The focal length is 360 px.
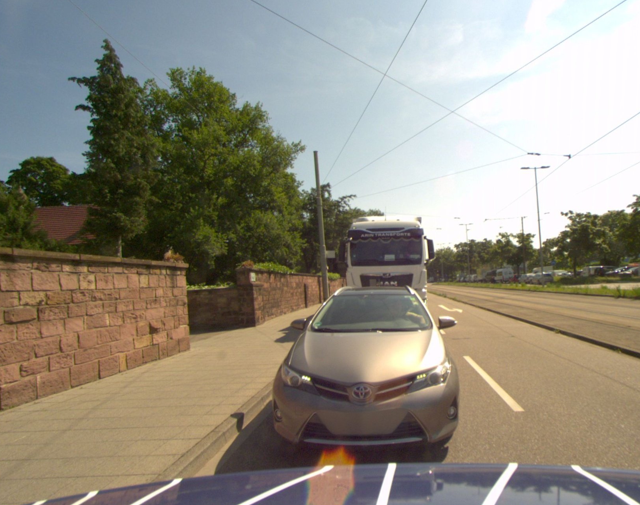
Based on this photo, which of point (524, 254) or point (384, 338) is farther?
point (524, 254)

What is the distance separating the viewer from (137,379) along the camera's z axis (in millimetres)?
6760

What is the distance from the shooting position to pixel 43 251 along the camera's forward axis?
75.0 feet

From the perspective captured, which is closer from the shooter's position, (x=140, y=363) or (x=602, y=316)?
(x=140, y=363)

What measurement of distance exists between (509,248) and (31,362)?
6477 cm

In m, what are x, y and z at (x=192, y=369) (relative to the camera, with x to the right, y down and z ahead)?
(-2.34, 2.27, 7.35)

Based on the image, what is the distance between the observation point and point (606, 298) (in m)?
15.8

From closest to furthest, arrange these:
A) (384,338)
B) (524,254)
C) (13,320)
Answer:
(384,338) < (13,320) < (524,254)

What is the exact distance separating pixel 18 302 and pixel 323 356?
4.18 metres

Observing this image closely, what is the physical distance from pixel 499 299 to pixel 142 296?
20.3 meters

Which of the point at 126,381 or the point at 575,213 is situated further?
the point at 575,213

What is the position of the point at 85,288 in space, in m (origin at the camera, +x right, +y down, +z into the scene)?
(-3.44, 0.60, 6.28)

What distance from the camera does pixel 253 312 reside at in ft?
43.0

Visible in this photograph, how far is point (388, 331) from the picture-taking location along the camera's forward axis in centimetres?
476

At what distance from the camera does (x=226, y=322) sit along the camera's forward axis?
539 inches

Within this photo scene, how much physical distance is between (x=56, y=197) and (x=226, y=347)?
213ft

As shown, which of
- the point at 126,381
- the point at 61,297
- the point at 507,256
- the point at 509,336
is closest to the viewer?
the point at 61,297

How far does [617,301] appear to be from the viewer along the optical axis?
46.1ft

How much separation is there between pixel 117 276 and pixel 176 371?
1975 millimetres

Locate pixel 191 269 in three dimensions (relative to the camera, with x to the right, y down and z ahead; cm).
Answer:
(-1457, 228, 4681)

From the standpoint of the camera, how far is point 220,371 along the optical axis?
6.94 metres

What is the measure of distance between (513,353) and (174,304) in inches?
292

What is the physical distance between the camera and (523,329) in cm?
1004
